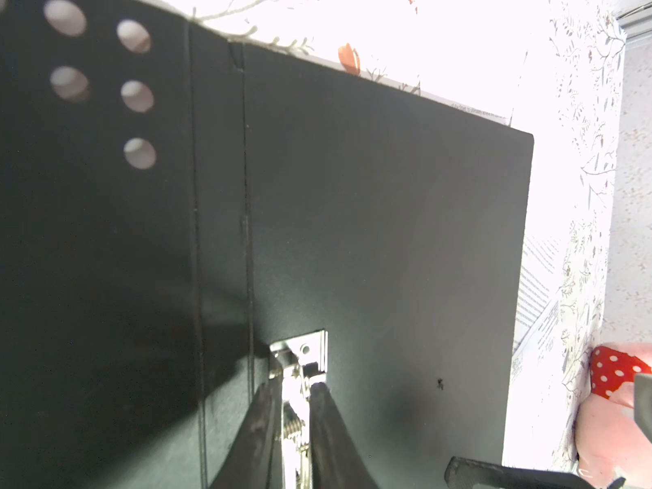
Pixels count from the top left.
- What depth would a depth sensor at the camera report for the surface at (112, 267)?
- 0.071 m
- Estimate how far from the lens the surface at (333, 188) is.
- 0.120 m
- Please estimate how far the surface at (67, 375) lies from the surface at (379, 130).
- 0.144 m
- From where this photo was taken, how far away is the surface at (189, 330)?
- 0.086 m
